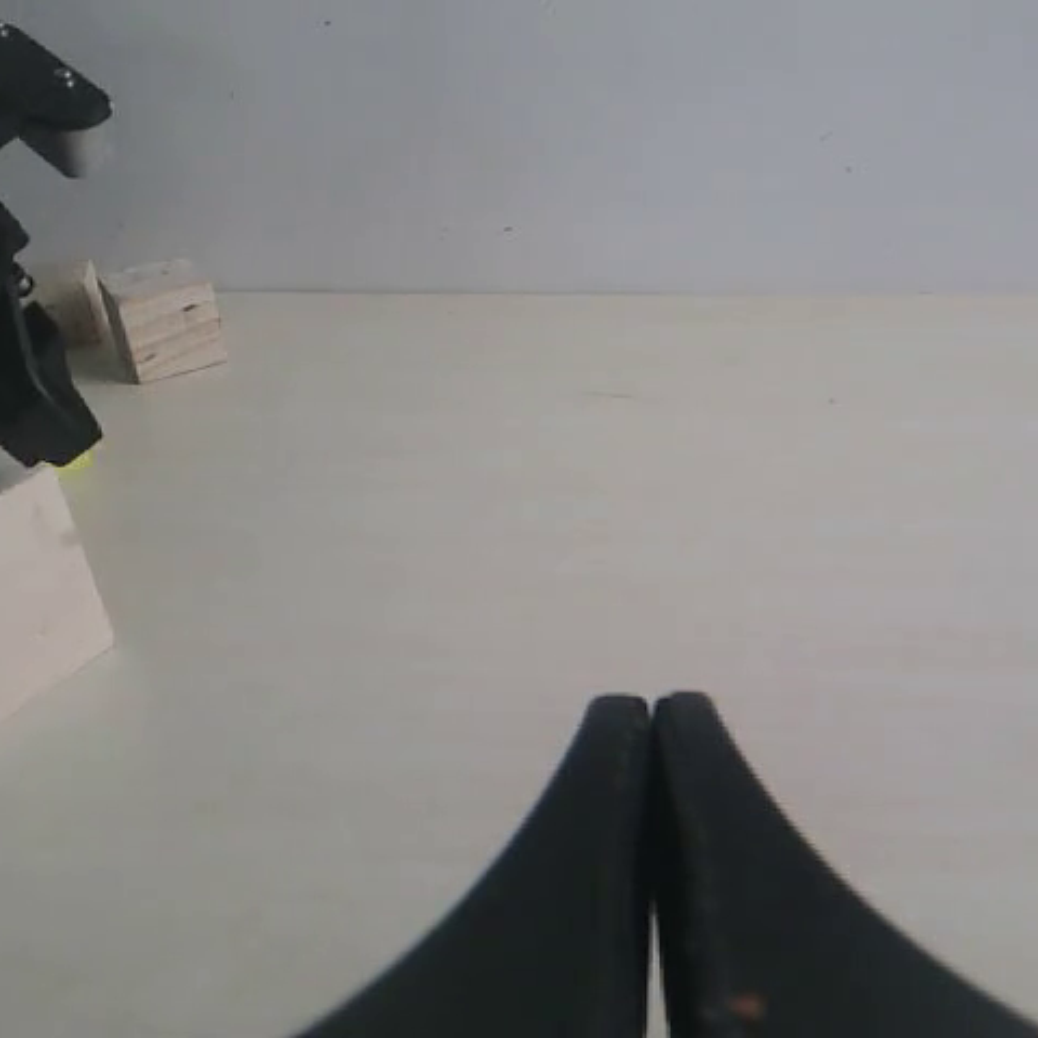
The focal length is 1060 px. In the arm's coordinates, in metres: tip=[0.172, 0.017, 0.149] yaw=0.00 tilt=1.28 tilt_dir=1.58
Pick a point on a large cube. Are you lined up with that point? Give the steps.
Large cube: at (16, 615)
Where the gripper would land if lowered vertically: below the picture
Error right in the picture ≈ -0.216 m
Error up in the picture ≈ 0.192 m
Picture right, in the arm's axes = (cos(yaw), sin(yaw)) = (cos(0.00), sin(0.00)) = (1.000, 0.000)
Picture up, in the arm's axes = (-sin(yaw), cos(yaw)) = (0.000, 1.000)
Move = error right · picture right + error up · picture up = -0.216 · (1.000, 0.000) + 0.192 · (0.000, 1.000) = (-0.216, 0.192) m
Target = tip + move = (0.172, 0.017) + (-0.216, 0.192) = (-0.044, 0.209) m
Distance to move = √((-0.216)² + 0.192²) = 0.289 m
Lined up (within 0.02 m)? 0.289 ≥ 0.02, so no
